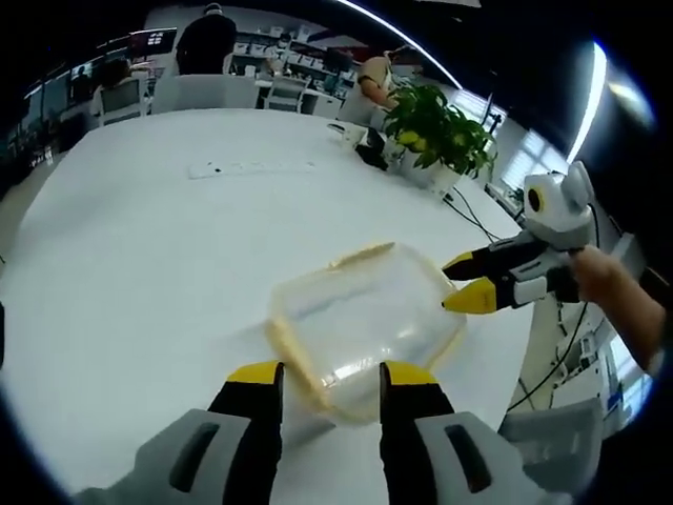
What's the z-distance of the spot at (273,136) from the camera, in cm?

It's roughly 53.9 centimetres from the lens.

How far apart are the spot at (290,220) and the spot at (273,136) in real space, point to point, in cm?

Around 38.7 centimetres, point to point.

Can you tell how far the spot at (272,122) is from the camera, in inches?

Depth: 25.2 inches.

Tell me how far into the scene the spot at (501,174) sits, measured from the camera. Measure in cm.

Estimated at 348.5 centimetres.

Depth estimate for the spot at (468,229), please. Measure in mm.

The camera is 566 millimetres from the spot at (468,229).

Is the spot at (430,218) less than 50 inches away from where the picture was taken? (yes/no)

yes

